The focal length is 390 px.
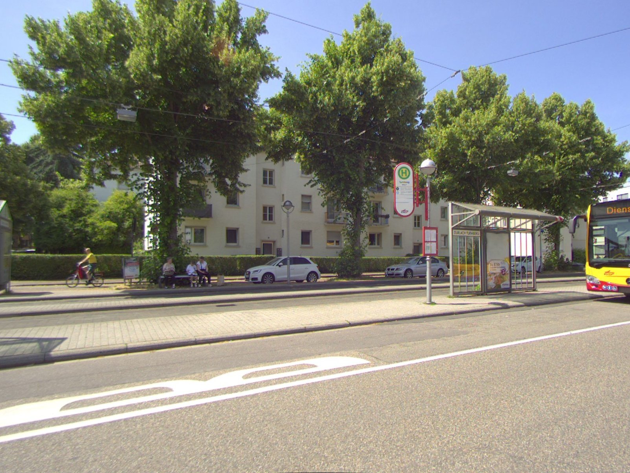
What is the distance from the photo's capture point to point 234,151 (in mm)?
18665

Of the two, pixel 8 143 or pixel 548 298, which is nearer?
pixel 548 298

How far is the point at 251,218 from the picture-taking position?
31.0m

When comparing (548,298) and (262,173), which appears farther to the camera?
(262,173)

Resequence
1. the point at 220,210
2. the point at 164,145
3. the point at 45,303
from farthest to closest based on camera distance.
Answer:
the point at 220,210 → the point at 164,145 → the point at 45,303

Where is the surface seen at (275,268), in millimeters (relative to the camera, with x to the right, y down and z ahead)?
(-1948, 1530, 19327)

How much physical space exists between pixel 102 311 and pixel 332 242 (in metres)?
26.4

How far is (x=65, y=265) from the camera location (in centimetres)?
2158

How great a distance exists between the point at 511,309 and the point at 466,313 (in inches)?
54.7

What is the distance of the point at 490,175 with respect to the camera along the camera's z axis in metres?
28.4

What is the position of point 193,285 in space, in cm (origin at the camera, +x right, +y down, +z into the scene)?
(-487, 191, 1570)

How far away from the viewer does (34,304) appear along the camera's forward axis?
9992mm

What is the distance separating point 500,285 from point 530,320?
4.83 metres

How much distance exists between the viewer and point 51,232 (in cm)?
3743

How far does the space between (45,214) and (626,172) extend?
167ft

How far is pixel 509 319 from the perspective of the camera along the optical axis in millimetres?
7933

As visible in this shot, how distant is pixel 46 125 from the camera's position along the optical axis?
1471 centimetres

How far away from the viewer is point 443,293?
1157cm

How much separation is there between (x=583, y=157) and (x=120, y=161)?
3057 cm

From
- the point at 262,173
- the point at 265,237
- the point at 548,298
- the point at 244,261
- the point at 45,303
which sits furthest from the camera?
the point at 262,173

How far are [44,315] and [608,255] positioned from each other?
1592cm

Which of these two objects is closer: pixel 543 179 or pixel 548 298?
pixel 548 298

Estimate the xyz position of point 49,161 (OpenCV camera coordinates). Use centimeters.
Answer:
(-2936, -798, 4371)
